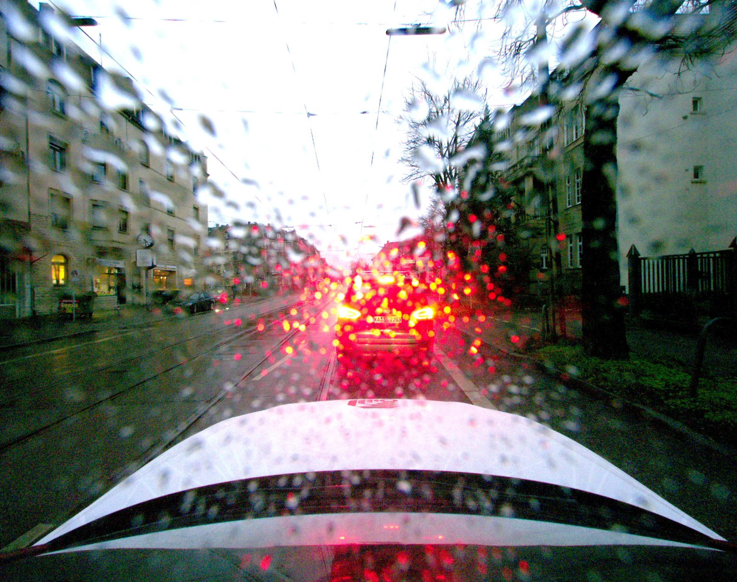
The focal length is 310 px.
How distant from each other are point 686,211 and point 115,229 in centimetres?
3586

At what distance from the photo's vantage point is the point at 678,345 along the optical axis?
646 cm

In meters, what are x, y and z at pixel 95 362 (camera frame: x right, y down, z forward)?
(-5.81, 1.49, 6.61)

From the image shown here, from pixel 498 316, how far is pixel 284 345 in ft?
29.9

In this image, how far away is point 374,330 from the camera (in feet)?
17.3

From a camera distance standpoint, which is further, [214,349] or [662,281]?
[662,281]

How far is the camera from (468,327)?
1088cm

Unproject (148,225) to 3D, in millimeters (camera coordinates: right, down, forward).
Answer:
(-19235, -5682, 26820)

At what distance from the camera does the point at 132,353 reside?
7.53 metres

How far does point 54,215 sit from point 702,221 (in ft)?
124

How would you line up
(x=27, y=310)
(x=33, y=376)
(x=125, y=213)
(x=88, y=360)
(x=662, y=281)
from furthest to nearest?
(x=125, y=213) → (x=27, y=310) → (x=662, y=281) → (x=88, y=360) → (x=33, y=376)

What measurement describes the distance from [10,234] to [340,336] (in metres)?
21.0

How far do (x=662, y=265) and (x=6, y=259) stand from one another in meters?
27.7

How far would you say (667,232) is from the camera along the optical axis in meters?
17.2

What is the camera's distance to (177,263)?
3124 cm

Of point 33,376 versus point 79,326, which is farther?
point 79,326

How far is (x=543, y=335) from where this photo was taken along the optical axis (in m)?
7.73

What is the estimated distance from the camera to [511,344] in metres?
7.63

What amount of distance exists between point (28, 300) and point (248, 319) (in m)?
13.2

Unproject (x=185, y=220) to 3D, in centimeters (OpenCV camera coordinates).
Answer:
(-1961, -753, 3285)

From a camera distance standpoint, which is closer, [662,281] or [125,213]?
[662,281]

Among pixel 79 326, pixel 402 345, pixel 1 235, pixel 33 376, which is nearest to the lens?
pixel 402 345

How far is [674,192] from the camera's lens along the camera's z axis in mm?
17095
